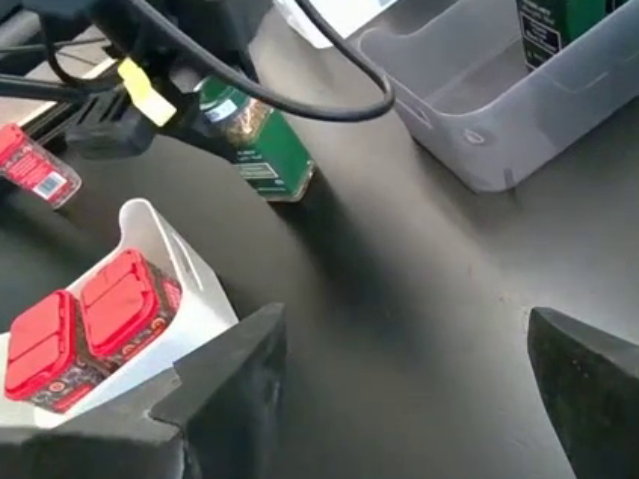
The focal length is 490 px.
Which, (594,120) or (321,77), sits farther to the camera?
(321,77)

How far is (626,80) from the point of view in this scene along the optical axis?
296 mm

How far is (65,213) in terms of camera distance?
574 millimetres

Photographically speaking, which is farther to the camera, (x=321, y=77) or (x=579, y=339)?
(x=321, y=77)

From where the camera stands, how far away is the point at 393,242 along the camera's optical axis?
0.34 meters

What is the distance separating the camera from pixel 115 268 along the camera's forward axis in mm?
323

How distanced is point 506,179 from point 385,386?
0.503 ft

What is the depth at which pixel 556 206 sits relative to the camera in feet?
0.98

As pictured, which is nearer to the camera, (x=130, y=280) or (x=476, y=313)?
(x=476, y=313)

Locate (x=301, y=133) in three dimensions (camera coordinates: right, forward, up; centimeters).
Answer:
(-1.6, 46.2, 9.8)

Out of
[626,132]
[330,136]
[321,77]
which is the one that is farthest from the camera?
[321,77]

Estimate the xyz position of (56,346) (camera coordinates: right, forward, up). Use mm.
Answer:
(-156, 306, -64)

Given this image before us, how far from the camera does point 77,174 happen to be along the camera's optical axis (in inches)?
24.28

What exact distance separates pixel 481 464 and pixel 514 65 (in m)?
0.30

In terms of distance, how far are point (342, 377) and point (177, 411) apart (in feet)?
0.82

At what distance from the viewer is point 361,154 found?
40.8cm

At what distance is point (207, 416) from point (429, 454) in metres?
0.22

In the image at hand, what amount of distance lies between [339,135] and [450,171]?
0.396 feet

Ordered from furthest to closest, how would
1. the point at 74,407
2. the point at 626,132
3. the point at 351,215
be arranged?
the point at 351,215 → the point at 626,132 → the point at 74,407

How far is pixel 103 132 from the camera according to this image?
0.27 metres

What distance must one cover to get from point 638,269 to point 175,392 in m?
0.27

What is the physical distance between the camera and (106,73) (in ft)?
2.46

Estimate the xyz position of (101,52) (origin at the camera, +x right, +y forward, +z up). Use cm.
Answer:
(-35.0, 82.7, 30.3)
